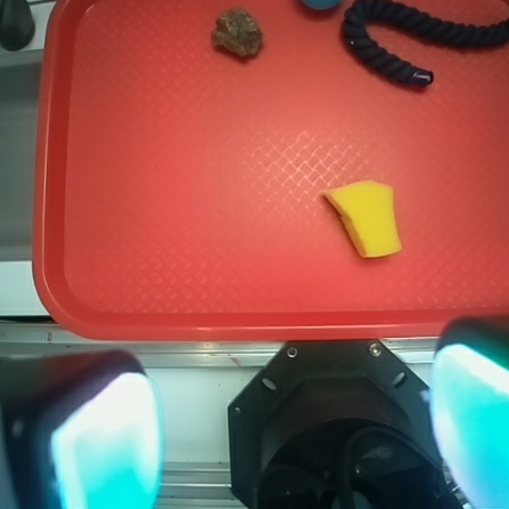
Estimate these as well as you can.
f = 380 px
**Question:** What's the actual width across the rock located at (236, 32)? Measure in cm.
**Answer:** 3.9 cm

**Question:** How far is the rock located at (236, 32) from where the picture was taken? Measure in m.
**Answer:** 0.274 m

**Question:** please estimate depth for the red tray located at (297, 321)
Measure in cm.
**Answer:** 27.5 cm

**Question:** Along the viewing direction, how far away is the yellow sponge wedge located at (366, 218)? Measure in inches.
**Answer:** 10.7 in

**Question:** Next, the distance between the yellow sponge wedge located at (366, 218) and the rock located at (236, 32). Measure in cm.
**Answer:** 16.8 cm

